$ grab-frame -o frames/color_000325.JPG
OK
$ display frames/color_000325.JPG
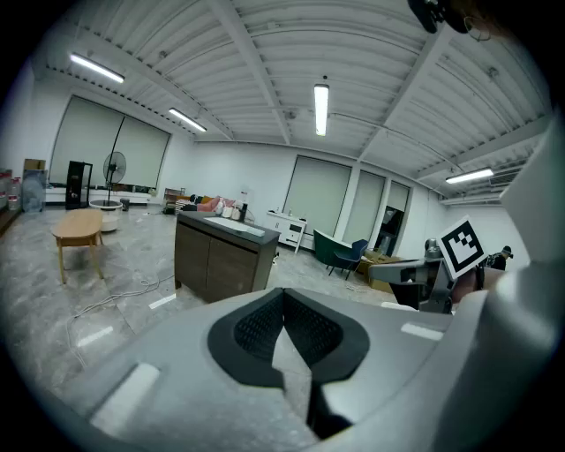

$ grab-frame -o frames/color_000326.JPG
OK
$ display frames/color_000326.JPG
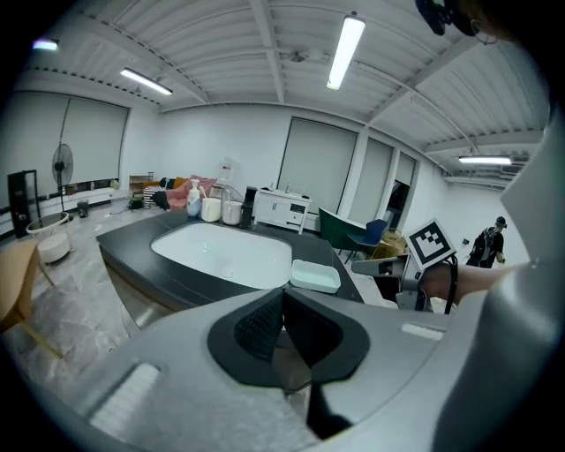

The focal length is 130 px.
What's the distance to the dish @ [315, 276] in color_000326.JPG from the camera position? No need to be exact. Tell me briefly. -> Roughly 1 foot.
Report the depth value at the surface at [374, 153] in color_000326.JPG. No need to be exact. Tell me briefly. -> The camera is 9 feet from the surface at [374, 153] in color_000326.JPG.
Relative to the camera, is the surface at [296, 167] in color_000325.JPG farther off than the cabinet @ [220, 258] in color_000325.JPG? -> yes
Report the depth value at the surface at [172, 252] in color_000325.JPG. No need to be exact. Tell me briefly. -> It's roughly 5 feet from the lens.
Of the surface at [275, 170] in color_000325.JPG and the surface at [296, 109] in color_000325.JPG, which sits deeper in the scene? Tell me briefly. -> That would be the surface at [275, 170] in color_000325.JPG.
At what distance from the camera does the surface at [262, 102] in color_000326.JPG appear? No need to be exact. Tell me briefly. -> Looks like 8 feet.
